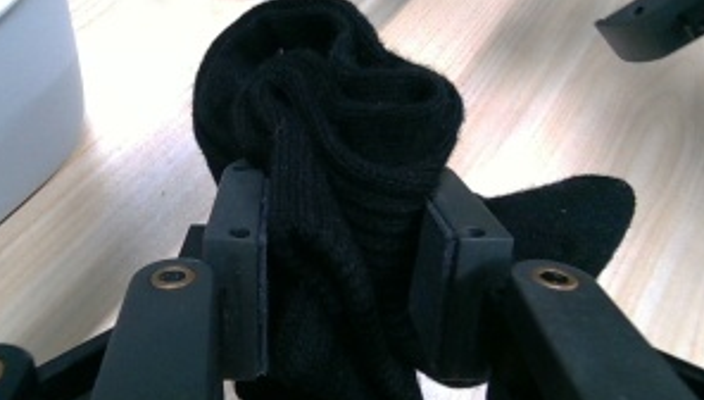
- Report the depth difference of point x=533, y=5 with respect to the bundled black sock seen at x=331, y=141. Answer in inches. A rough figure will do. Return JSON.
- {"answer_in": 7}
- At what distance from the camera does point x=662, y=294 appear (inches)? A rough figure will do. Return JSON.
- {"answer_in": 8}
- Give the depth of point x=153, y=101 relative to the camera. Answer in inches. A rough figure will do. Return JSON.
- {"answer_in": 7}
